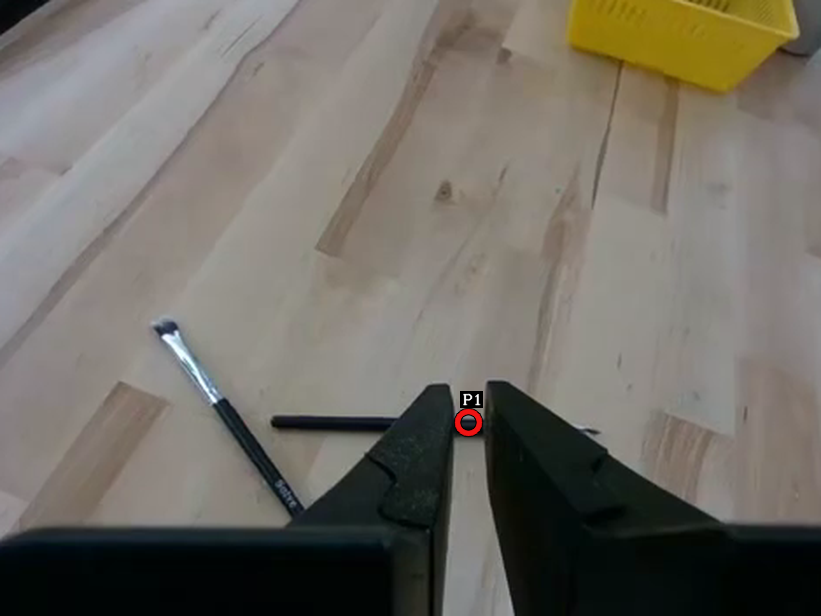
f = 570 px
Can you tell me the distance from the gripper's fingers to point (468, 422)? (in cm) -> 13.2
